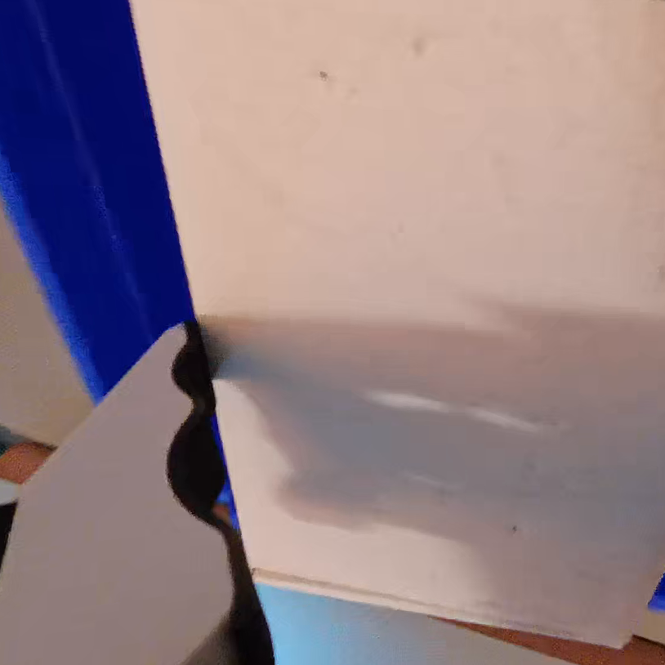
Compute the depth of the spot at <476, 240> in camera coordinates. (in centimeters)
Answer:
10.4 centimeters
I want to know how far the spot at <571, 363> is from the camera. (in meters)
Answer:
0.111 meters
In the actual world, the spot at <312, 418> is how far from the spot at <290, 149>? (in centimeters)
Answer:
5.4 centimeters
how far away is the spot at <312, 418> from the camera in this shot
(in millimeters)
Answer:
137 millimeters
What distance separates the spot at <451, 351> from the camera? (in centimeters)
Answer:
11.8 centimeters
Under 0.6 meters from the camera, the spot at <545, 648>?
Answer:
Yes
